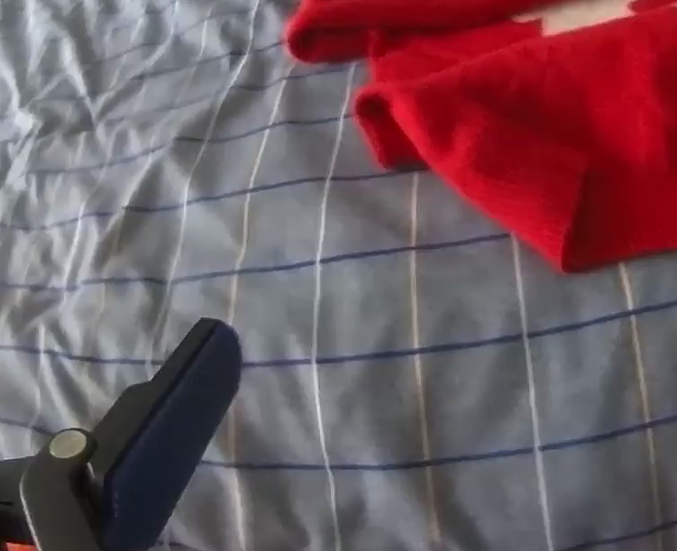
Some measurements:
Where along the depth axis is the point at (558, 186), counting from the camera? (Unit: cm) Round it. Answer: 24 cm.
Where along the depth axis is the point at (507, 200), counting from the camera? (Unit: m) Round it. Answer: 0.25 m.
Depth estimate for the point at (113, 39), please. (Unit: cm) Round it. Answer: 51 cm.
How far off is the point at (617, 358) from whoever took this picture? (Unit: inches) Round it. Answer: 9 in.
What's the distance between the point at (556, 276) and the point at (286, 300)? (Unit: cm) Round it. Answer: 13 cm.
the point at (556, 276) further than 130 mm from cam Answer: Yes.
